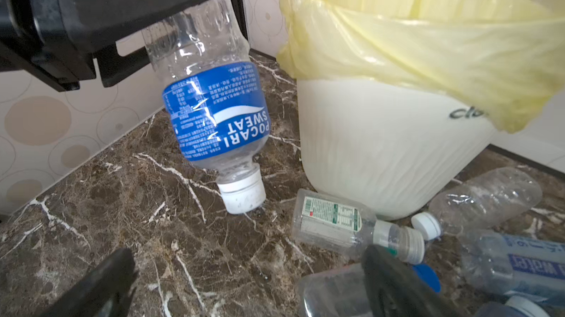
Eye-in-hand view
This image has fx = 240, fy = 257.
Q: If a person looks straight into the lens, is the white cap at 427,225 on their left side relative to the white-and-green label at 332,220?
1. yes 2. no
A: 1
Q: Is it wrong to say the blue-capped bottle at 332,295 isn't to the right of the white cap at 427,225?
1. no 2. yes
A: 1
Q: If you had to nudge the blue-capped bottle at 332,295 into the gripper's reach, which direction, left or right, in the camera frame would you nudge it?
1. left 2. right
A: 1
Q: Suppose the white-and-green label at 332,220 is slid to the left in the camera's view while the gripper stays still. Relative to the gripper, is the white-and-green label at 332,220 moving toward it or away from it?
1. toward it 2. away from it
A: 1
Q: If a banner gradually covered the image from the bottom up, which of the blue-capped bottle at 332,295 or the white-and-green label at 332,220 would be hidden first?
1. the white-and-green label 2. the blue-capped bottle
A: 2
